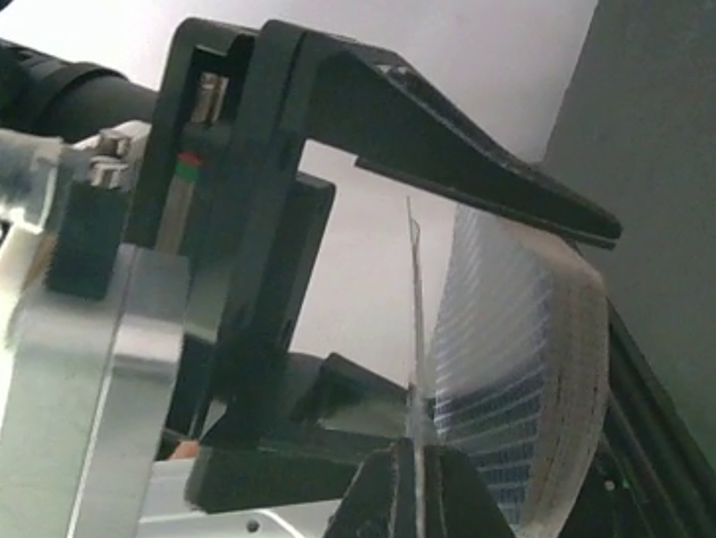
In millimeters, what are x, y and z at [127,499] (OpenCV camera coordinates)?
(-34, 34, 117)

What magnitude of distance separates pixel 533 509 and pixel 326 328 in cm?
60.5

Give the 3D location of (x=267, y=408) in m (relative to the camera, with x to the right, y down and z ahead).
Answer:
(-0.021, 0.032, 0.184)

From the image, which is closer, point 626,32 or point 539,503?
point 539,503

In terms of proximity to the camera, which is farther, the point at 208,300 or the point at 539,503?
the point at 208,300

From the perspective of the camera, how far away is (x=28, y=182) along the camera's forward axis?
0.108 m

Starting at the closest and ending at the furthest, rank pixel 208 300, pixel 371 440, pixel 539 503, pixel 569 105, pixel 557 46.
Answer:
pixel 539 503 → pixel 208 300 → pixel 371 440 → pixel 569 105 → pixel 557 46

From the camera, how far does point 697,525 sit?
348mm

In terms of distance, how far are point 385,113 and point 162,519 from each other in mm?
268

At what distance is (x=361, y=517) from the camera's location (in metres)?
0.073

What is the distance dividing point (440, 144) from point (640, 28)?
0.345 m

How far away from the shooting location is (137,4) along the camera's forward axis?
544 millimetres

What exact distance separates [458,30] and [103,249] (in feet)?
1.690

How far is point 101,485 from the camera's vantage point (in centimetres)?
11.5

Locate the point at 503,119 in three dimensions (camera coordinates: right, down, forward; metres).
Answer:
(0.121, -0.124, 0.626)

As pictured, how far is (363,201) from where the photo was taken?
2.160 ft

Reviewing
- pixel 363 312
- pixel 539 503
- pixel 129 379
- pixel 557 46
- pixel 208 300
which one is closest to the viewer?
pixel 129 379

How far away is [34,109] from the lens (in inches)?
7.16

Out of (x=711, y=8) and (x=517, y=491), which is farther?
(x=711, y=8)

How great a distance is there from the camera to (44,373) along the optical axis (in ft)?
0.348

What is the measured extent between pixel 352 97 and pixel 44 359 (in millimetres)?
72

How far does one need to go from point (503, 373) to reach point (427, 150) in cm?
4.5

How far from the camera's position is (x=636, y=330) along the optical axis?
0.416 meters
